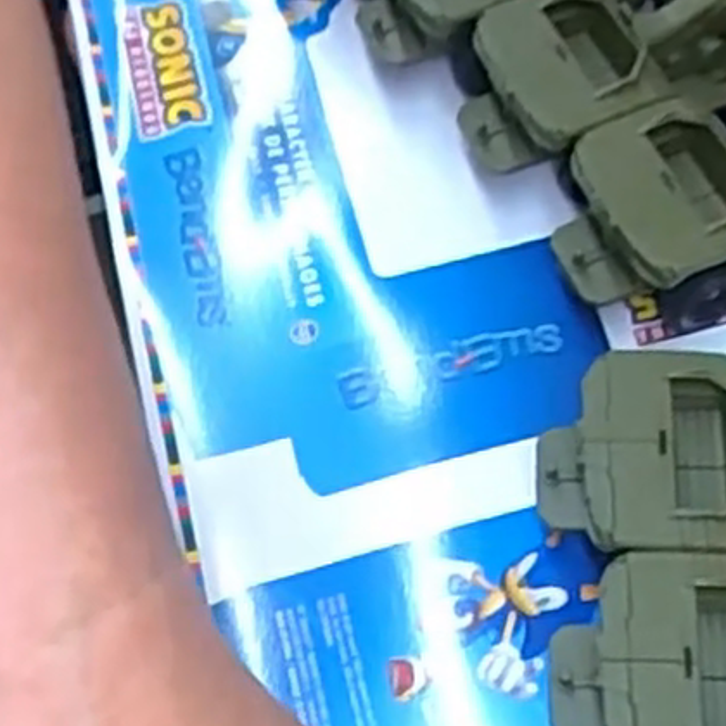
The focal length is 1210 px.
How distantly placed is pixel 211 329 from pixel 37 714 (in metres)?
0.404

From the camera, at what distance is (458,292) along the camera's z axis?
0.548 meters

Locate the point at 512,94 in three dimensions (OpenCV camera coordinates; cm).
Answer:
(6.4, -11.4, 51.2)

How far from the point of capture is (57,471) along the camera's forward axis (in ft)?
0.555

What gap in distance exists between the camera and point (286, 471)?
1.701ft

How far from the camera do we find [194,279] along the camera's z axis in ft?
1.860

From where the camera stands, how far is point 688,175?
1.705 ft

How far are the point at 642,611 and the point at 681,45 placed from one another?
0.269 metres

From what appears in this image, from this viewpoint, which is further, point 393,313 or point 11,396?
point 393,313

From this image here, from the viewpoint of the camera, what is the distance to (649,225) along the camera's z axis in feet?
1.587

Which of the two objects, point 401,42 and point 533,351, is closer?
point 533,351

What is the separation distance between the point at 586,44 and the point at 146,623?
0.450 meters

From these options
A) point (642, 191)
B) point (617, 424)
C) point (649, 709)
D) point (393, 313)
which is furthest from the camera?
point (393, 313)

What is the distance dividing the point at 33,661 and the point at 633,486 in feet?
1.001

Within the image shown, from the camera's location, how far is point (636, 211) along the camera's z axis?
0.487 meters

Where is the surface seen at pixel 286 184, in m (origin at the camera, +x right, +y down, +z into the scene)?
(-0.037, -0.087, 0.592)

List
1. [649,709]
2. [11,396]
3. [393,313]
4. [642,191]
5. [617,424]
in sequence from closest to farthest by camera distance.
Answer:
[11,396] → [649,709] → [617,424] → [642,191] → [393,313]

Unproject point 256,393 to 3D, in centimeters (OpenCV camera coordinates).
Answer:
(-4.6, 1.3, 53.8)

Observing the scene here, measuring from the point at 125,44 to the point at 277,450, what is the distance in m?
0.251

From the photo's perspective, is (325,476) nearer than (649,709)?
No

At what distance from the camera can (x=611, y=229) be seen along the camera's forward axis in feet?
1.589

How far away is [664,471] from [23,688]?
0.316 meters

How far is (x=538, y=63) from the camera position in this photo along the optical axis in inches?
20.50
